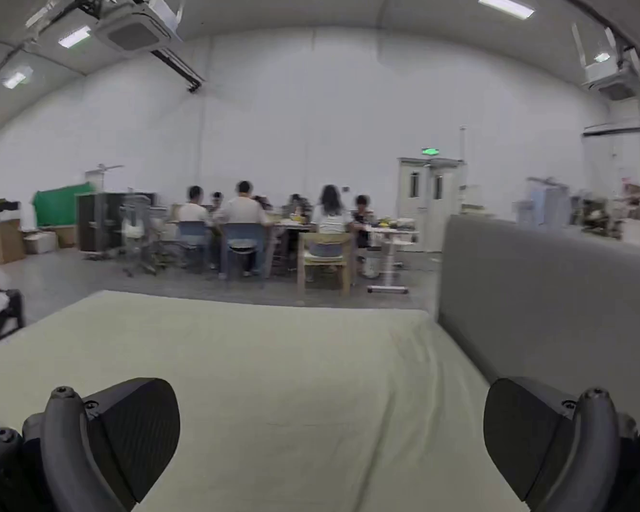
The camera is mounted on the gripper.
[request] What distance is the spot at pixel (440, 484) from the camera at?
[reply] ~0.4 metres
[request] Which is nearest the camera out of the spot at pixel (513, 348) and the spot at pixel (357, 181)?
[reply] the spot at pixel (513, 348)
[request] Range to the spot at pixel (416, 87)?
[reply] ~5.4 metres
[request] Which is the more distant of the spot at pixel (430, 332) and the spot at pixel (170, 220)?
[reply] the spot at pixel (170, 220)
[request] Estimate the distance from the camera to the spot at pixel (366, 96).
[reply] ~5.5 metres
